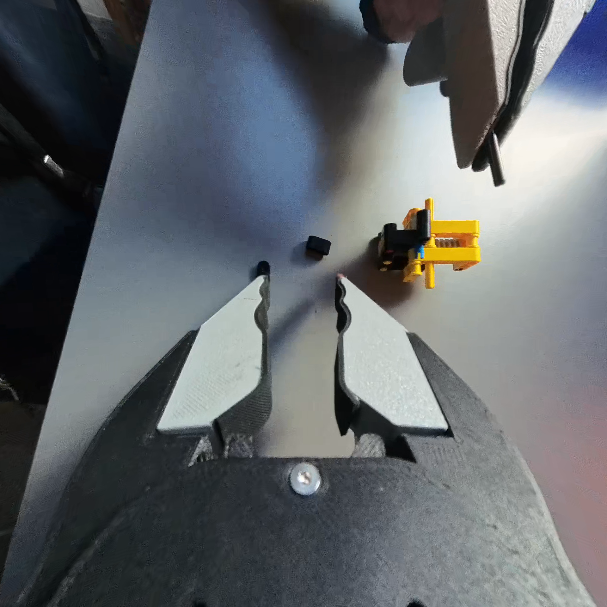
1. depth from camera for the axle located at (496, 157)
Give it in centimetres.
Roughly 11.6 centimetres from the viewpoint.
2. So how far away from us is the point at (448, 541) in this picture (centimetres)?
The depth is 4.2 centimetres.
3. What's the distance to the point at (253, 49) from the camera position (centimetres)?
It's about 17.5 centimetres away.
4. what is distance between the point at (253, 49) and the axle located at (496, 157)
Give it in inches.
roughly 6.8 inches
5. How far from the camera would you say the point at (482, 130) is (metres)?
Depth: 0.115 metres.
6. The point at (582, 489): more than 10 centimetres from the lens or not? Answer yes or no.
Yes
